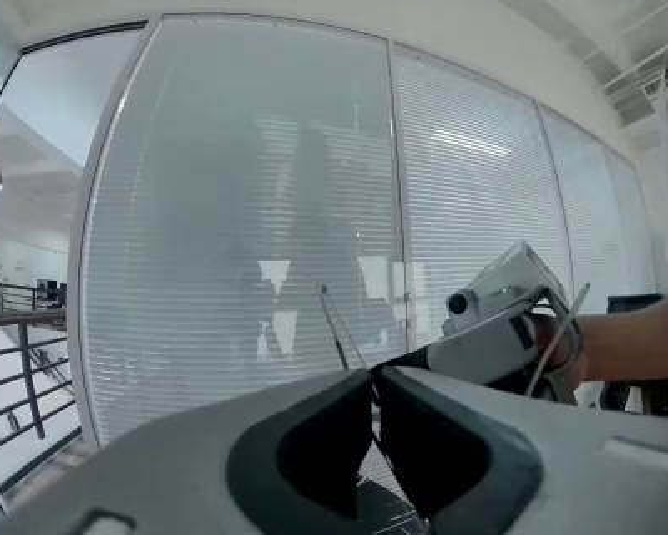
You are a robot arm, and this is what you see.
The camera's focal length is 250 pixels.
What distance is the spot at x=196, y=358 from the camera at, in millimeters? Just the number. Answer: 689
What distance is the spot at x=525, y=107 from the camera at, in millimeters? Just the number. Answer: 1042
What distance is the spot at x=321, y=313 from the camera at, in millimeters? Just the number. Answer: 760
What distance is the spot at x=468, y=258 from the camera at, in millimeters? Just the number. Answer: 877
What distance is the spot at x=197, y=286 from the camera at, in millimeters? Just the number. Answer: 704
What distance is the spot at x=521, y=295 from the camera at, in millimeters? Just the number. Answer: 168
